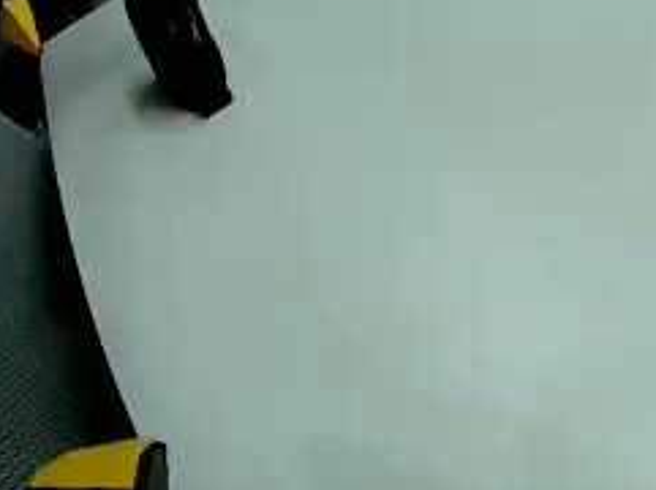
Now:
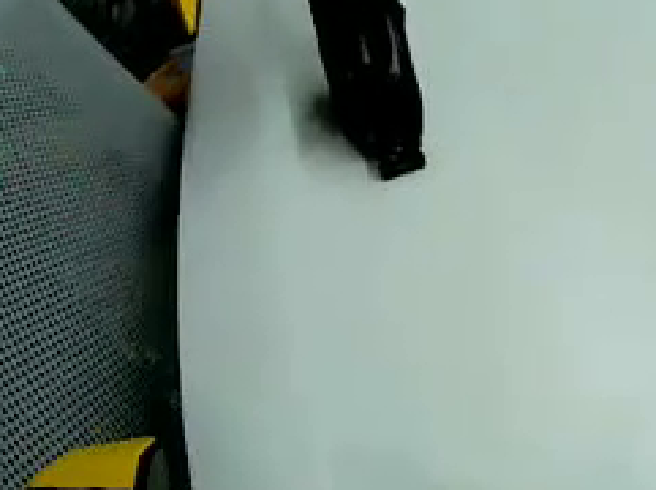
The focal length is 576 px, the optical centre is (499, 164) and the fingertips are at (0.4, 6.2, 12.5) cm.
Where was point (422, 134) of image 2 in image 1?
[227, 77]
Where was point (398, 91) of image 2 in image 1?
[203, 52]
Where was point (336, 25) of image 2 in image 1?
[147, 17]
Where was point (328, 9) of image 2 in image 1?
[139, 8]
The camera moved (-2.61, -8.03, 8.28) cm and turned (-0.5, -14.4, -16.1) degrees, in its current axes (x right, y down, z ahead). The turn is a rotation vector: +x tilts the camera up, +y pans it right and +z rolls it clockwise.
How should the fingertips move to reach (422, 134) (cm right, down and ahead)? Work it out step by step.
In image 1: (227, 77)
Lens distortion: too large to triangulate
Estimated depth ≈ 31.3 cm
Right of the camera = (x - centre x) * depth / focal length = (422 - 499) * 31.3 / 576 = -4.2 cm
Down from the camera = (y - centre y) * depth / focal length = (134 - 164) * 31.3 / 576 = -1.6 cm
Offset = (right, down, depth) - fingertips = (-4.2, -1.6, 31.3) - (0.4, 6.2, 12.5) = (-4.6, -7.8, 18.8) cm
Between the fingers? no
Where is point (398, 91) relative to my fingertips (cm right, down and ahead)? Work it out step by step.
In image 1: (203, 52)
Lens distortion: too large to triangulate
Estimated depth ≈ 28.6 cm
Right of the camera = (x - centre x) * depth / focal length = (398 - 499) * 28.6 / 576 = -5.0 cm
Down from the camera = (y - centre y) * depth / focal length = (91 - 164) * 28.6 / 576 = -3.6 cm
Offset = (right, down, depth) - fingertips = (-5.0, -3.6, 28.6) - (0.4, 6.2, 12.5) = (-5.4, -9.8, 16.1) cm
Between the fingers? no
